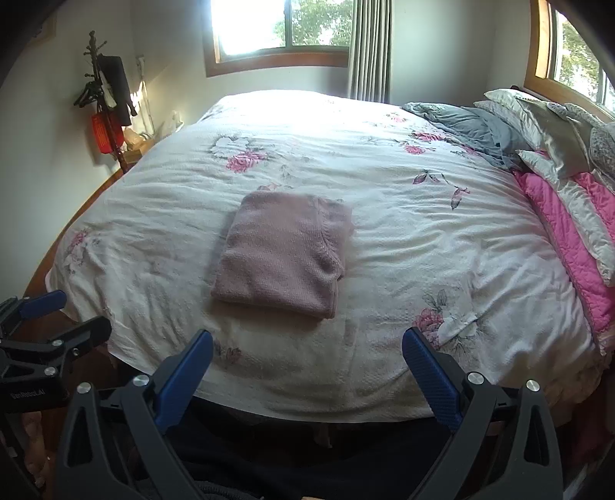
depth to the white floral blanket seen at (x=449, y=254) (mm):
441
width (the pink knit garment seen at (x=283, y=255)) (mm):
213
